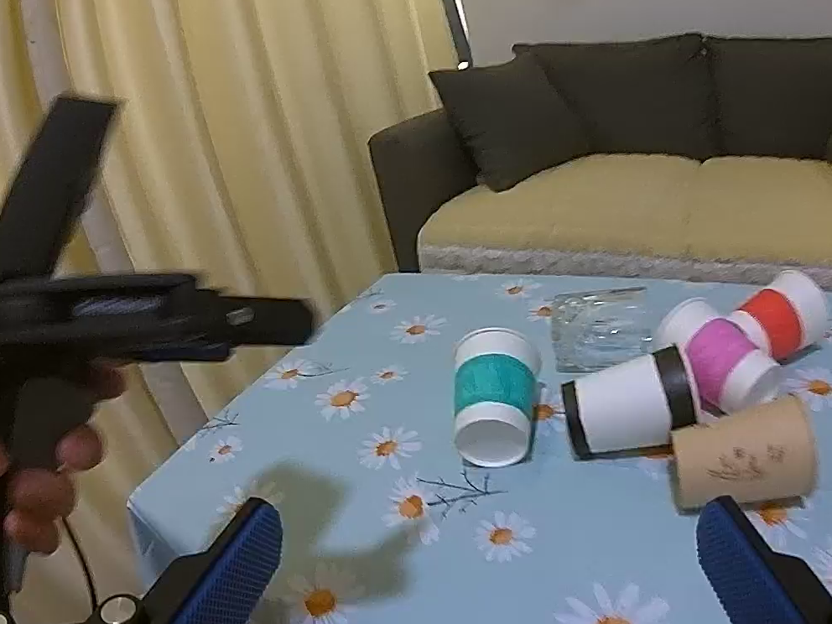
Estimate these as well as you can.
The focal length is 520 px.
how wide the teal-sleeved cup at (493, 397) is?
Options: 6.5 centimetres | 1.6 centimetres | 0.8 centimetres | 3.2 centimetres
6.5 centimetres
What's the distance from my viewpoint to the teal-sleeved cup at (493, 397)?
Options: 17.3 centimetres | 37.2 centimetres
37.2 centimetres
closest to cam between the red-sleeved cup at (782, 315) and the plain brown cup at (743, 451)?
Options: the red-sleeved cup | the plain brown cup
the plain brown cup
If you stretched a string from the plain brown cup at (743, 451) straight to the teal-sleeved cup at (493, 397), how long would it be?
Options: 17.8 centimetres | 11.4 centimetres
17.8 centimetres
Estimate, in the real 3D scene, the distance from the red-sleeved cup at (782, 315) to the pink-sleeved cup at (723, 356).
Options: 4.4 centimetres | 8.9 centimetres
8.9 centimetres
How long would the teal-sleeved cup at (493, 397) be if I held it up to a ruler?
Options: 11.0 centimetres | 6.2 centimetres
11.0 centimetres
